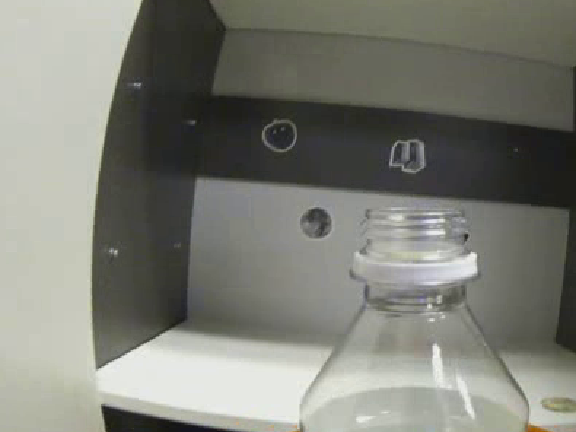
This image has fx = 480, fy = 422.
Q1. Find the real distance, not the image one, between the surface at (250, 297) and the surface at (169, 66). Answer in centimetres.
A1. 33.1

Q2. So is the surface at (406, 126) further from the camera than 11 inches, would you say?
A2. Yes.

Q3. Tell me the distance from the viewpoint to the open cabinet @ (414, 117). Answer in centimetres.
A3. 57.3

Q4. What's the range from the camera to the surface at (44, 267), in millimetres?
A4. 272

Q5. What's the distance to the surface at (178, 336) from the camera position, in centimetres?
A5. 52.7

